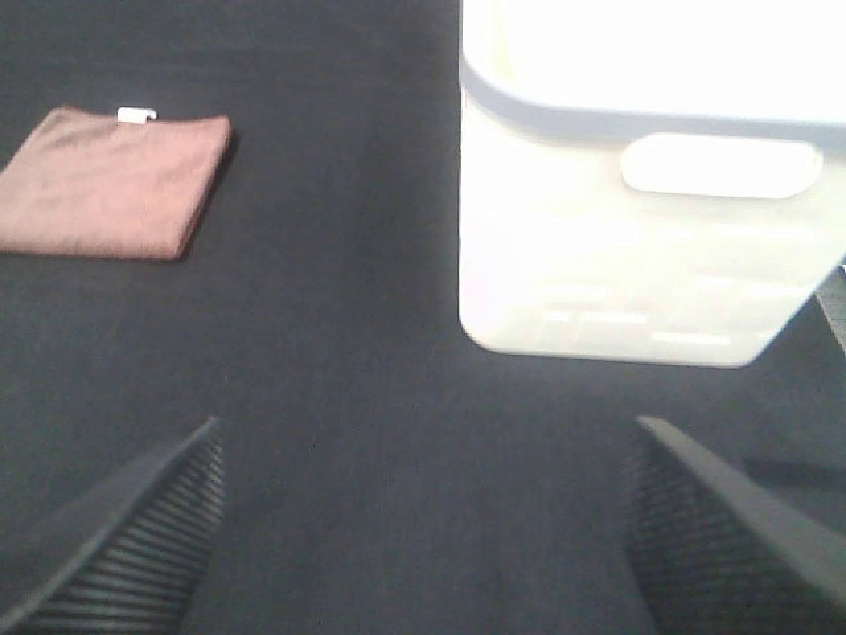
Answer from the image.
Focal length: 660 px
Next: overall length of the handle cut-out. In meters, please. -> approx. 0.097 m
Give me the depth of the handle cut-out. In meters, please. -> approx. 0.320 m
